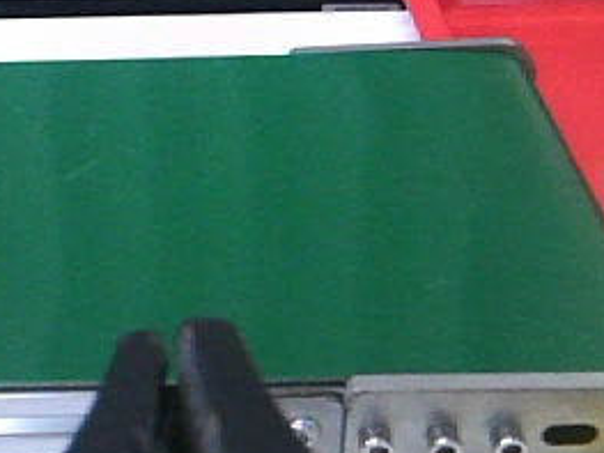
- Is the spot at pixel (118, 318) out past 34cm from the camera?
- No.
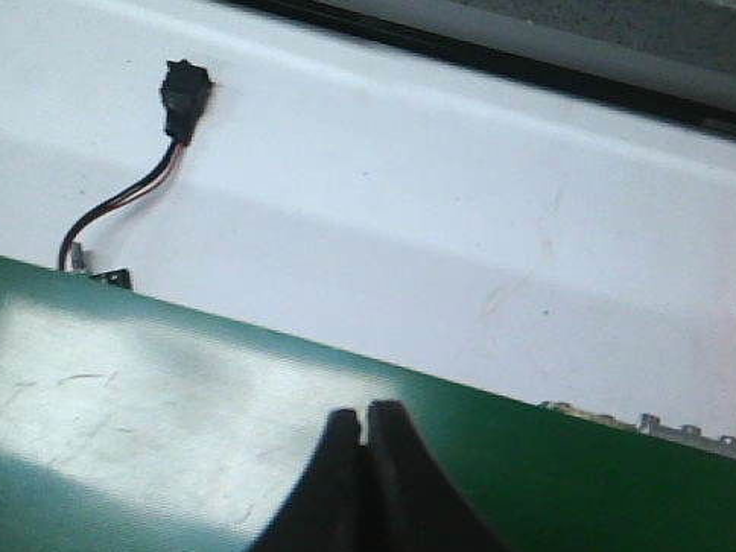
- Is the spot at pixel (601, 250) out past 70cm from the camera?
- No.
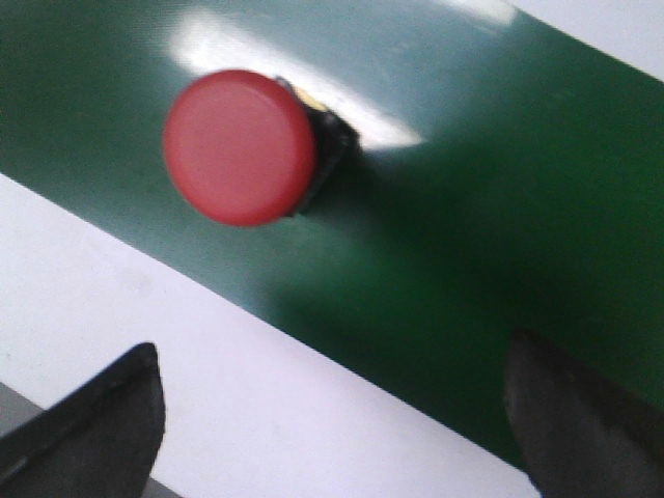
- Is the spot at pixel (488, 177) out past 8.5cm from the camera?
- Yes.
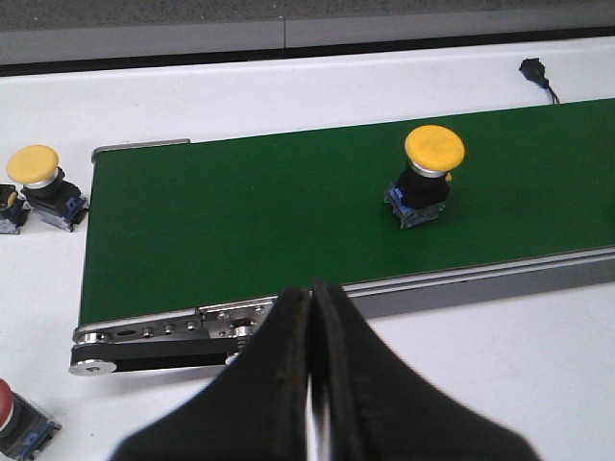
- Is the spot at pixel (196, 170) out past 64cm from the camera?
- No.
